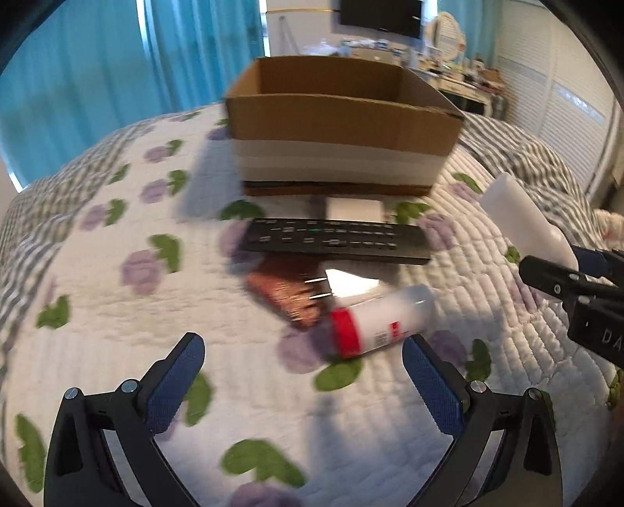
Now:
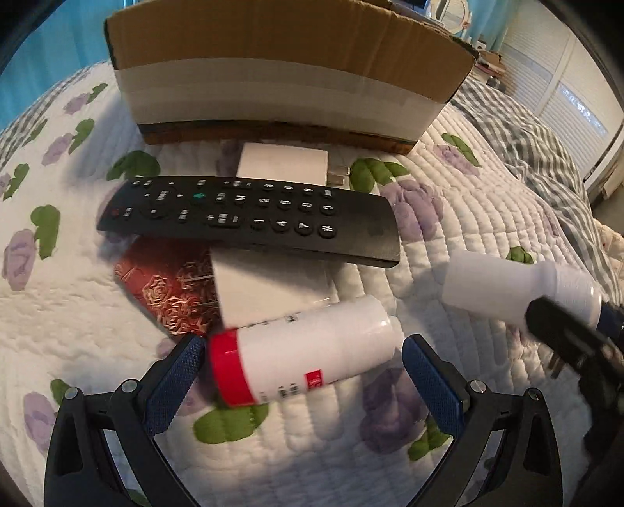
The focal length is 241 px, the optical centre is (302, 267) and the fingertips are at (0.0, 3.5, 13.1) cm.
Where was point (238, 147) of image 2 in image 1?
[320, 200]
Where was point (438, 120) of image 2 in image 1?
[448, 163]
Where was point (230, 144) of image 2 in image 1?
[313, 197]
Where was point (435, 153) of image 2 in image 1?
[448, 190]
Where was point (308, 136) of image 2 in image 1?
[362, 190]
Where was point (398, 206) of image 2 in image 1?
[427, 231]
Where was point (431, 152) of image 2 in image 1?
[446, 190]
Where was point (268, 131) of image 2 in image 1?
[338, 188]
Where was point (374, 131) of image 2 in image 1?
[405, 183]
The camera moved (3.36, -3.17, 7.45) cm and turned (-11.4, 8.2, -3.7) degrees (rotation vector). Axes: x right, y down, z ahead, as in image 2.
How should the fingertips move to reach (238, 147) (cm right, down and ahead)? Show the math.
Same point in image 1: (320, 200)
Lens distortion: too large to triangulate
Depth ≈ 15.0 cm
Right of the camera ≈ -4.5 cm
Down from the camera ≈ -8.4 cm
From the fingertips = (right, down, depth) − fingertips = (-4.5, -8.4, 15.0) − (0.0, 3.5, 13.1) = (-4.5, -11.9, 1.9) cm
Between the fingers? no
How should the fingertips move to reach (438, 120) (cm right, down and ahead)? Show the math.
Same point in image 1: (448, 163)
Lens distortion: too large to triangulate
Depth ≈ 19.5 cm
Right of the camera ≈ 14.8 cm
Down from the camera ≈ -16.0 cm
From the fingertips = (right, down, depth) − fingertips = (14.8, -16.0, 19.5) − (0.0, 3.5, 13.1) = (14.8, -19.5, 6.4) cm
Between the fingers? no
